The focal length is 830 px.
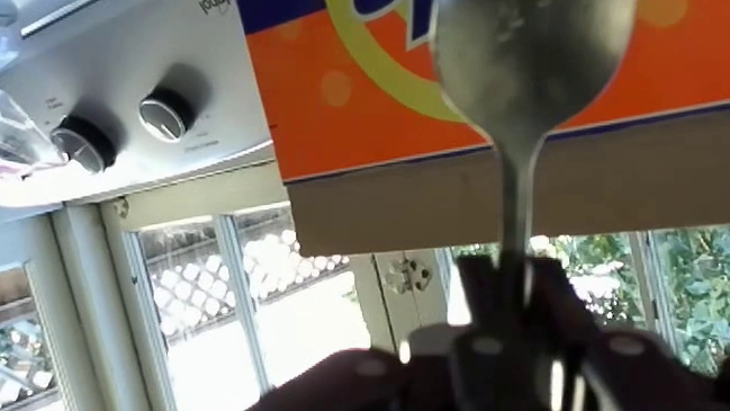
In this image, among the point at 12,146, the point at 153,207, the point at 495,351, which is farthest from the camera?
the point at 153,207

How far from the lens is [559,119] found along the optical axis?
0.500 ft

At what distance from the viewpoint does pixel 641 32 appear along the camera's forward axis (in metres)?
0.259

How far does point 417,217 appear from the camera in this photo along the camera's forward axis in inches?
12.92

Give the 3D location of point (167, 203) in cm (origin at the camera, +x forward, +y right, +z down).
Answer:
(132.0, -31.8, -0.3)

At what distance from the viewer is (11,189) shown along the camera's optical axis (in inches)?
39.31

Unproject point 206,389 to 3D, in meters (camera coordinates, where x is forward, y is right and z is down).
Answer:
(1.927, -0.373, 0.431)

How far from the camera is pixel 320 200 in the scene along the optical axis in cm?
35.6

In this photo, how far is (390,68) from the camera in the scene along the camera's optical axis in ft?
1.047

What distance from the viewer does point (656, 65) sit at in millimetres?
258

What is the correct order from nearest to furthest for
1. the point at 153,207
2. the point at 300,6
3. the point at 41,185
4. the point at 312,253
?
the point at 300,6
the point at 312,253
the point at 41,185
the point at 153,207

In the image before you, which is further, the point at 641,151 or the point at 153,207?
the point at 153,207

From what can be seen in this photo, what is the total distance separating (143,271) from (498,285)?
1743 mm

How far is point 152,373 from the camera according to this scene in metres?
1.854

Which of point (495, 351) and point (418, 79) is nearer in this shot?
point (495, 351)

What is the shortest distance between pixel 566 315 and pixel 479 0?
0.057 m

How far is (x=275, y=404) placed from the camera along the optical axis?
110mm

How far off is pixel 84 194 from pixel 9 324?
128.4 cm

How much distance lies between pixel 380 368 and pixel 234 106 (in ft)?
2.043

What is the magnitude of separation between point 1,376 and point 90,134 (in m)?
1.480

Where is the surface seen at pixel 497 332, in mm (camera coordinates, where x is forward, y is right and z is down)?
(130, 21, 20)

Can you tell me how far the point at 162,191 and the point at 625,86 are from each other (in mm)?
1123

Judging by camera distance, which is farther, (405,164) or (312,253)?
(312,253)
